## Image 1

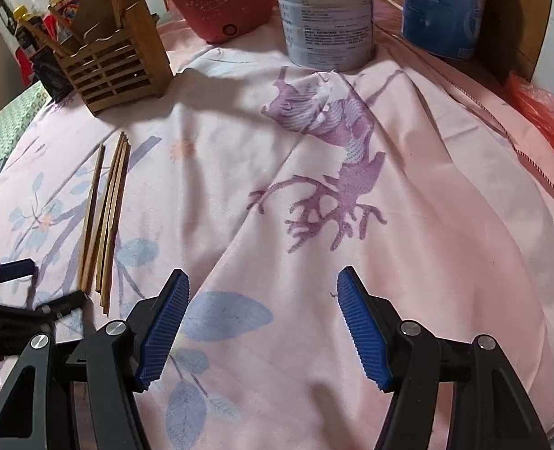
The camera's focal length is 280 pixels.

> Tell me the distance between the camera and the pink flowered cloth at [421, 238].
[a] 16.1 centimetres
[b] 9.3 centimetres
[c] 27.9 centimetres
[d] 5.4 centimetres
[a]
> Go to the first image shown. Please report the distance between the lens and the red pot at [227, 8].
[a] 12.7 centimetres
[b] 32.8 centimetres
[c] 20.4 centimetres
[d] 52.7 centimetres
[b]
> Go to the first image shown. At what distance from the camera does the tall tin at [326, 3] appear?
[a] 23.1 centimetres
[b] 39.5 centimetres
[a]
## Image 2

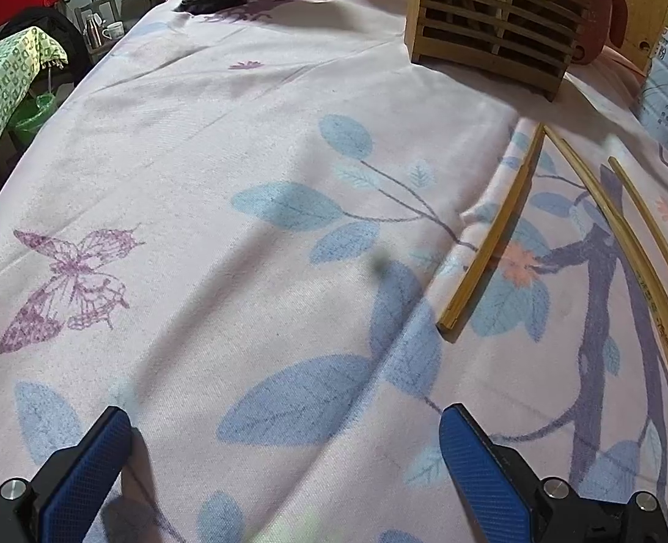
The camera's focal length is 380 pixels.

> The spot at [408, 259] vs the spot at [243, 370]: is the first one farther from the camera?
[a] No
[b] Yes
[b]
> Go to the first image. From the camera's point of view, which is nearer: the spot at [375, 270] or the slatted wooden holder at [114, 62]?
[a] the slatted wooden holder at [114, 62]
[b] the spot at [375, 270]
[b]
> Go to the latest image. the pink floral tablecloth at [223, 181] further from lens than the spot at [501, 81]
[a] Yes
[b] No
[b]
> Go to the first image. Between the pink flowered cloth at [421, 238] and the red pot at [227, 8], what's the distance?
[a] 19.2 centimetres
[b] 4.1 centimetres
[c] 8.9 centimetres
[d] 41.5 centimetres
[d]
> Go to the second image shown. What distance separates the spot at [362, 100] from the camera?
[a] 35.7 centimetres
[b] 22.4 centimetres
[b]
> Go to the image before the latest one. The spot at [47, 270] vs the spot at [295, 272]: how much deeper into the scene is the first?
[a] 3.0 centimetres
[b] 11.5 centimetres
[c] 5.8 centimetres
[a]
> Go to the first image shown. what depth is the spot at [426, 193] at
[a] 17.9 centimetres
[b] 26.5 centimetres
[a]
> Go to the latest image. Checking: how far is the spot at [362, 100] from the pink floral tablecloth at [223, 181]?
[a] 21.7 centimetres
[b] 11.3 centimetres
[b]
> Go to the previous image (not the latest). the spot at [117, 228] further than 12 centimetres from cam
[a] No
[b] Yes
[b]
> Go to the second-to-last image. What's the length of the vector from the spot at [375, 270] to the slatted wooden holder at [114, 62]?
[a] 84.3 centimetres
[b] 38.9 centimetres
[b]
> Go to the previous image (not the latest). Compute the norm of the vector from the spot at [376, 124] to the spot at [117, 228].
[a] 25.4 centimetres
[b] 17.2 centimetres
[a]
